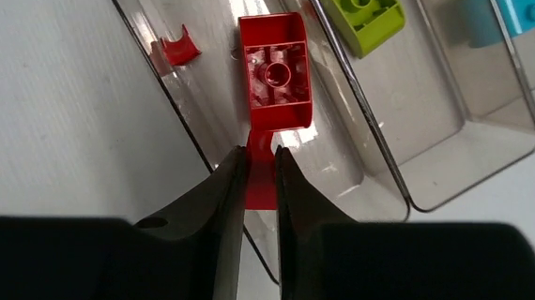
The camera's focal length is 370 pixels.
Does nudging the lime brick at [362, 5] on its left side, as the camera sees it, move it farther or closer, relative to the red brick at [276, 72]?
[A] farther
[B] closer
A
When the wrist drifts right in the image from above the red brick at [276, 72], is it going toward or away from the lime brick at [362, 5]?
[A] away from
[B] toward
B
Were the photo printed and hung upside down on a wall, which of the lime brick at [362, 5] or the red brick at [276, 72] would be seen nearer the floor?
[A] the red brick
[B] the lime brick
B
